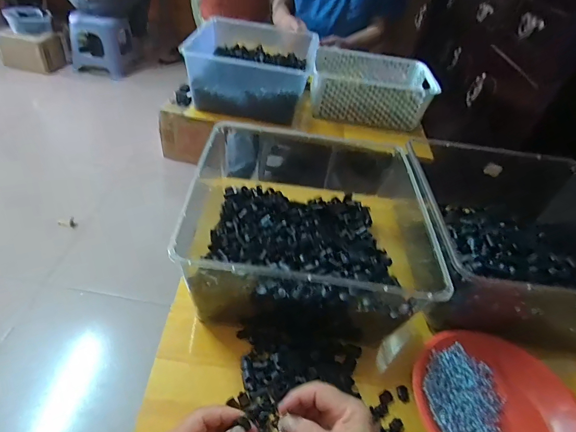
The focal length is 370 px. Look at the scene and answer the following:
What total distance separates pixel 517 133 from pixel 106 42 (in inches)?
85.56

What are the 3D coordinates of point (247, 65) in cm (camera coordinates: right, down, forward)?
(-9.9, -36.0, 87.5)

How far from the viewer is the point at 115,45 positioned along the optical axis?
216.6 cm

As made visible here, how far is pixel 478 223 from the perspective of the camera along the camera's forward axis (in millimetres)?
646

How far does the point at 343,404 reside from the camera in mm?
330

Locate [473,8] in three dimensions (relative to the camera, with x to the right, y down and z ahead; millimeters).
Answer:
(615, -694, 1294)

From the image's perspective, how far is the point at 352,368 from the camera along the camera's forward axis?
465 millimetres

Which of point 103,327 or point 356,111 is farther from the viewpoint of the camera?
point 103,327

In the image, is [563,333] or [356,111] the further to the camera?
[356,111]

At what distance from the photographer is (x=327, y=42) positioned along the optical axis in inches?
48.44

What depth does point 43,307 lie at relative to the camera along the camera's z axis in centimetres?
104.2

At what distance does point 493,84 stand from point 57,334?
4.608 ft

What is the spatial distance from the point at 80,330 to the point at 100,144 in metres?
1.689

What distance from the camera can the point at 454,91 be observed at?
4.548 ft

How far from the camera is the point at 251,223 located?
0.573 metres

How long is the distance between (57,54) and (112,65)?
0.374 m

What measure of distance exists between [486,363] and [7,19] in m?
2.861

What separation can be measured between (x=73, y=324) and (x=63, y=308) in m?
0.059

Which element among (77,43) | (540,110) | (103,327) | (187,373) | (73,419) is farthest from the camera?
(77,43)

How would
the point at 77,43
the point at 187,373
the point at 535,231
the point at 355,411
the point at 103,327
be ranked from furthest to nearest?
the point at 77,43 > the point at 103,327 > the point at 535,231 > the point at 187,373 > the point at 355,411

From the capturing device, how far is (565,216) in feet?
2.661

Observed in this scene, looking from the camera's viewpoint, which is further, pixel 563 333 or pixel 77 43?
pixel 77 43

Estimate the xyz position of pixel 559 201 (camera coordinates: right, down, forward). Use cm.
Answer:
(53.9, -2.9, 78.9)
